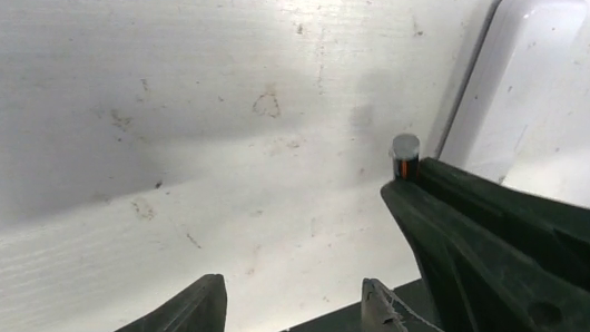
gap between jaw tips and the remote @ (x=509, y=68)? (Unit: metres) It measures 0.149 m.
